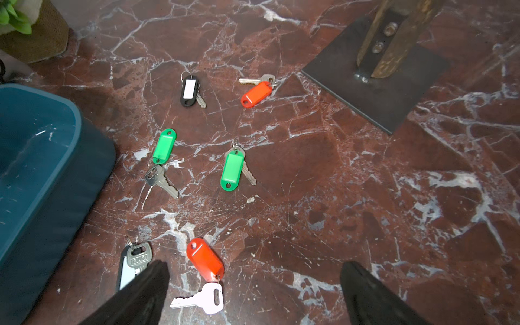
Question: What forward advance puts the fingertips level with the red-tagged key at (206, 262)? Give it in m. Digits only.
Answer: 0.065

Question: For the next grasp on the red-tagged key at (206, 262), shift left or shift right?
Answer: left

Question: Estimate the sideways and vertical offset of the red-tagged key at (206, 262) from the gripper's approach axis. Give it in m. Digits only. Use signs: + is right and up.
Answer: (-0.051, -0.083)

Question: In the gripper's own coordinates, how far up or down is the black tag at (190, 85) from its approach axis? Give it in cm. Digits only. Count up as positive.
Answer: 6.5

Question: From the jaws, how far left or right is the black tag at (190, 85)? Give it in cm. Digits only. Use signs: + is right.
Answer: -9.5

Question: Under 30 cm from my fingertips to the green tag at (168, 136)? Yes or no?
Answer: yes

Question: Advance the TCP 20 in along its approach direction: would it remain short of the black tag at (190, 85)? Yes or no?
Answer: no

